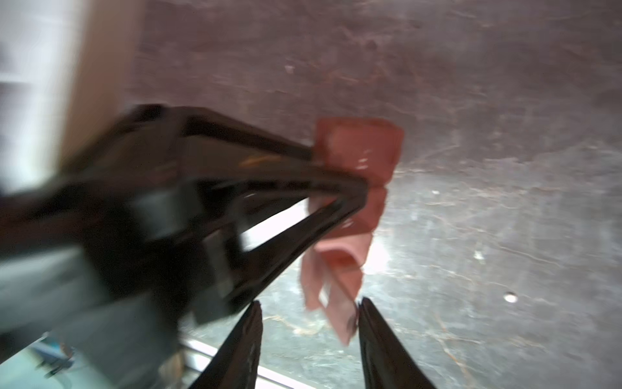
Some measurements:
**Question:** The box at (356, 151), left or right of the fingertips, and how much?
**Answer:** Right by 2.3 cm

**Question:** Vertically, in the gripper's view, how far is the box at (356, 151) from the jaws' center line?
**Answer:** Up by 5.7 cm

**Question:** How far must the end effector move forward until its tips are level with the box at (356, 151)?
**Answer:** 3.3 cm

